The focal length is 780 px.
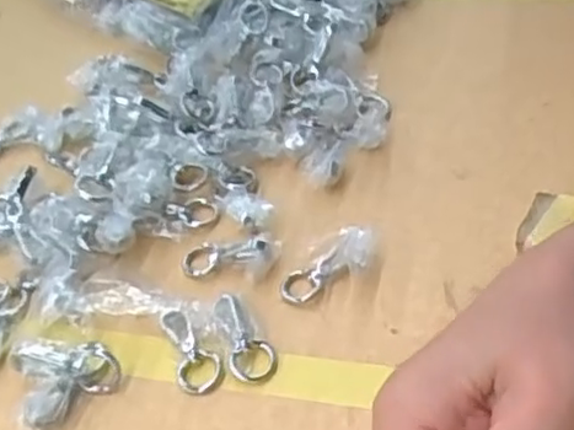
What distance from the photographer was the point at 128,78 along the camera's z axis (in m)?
0.537

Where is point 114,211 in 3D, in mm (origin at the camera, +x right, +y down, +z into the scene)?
(-93, -1, 454)

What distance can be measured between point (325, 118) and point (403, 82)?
0.210 ft

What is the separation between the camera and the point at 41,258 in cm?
44.5

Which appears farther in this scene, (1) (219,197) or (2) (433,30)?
(2) (433,30)

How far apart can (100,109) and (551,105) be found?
0.279 meters

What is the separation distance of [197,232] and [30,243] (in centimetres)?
8.8

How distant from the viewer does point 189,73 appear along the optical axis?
506 mm

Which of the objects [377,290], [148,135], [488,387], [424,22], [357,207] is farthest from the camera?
[424,22]

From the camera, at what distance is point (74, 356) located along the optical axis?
0.391m

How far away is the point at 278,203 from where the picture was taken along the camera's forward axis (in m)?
0.462

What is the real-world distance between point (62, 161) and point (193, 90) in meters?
0.088

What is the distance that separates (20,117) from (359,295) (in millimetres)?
258

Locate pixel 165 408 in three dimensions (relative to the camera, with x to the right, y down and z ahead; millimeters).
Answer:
(-57, 93, 384)

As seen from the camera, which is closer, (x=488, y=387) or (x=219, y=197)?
(x=488, y=387)

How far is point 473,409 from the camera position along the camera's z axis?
233mm

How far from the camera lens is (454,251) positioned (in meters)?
0.413

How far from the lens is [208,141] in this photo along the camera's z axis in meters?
0.480

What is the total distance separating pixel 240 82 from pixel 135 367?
0.194 meters

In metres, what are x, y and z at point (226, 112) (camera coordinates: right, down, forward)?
(-0.035, -0.063, 0.498)

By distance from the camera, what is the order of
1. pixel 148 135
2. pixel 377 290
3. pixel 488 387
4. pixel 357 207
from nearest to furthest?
pixel 488 387, pixel 377 290, pixel 357 207, pixel 148 135

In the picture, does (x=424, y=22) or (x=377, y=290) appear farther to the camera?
(x=424, y=22)

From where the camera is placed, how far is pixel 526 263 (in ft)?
0.871
